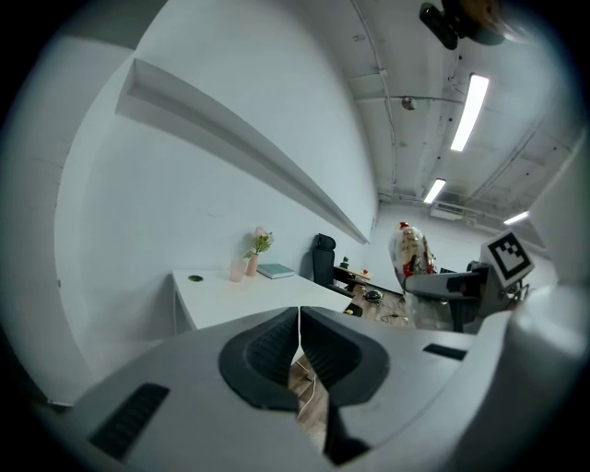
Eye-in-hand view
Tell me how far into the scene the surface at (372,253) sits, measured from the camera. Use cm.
about 445.7 cm
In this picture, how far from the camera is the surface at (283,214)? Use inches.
about 42.3 in
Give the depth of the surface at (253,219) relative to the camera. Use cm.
about 86.2 cm
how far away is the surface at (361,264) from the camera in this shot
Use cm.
about 444.2 cm
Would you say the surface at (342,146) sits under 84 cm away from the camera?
no
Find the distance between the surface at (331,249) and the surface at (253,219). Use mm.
about 1104 mm
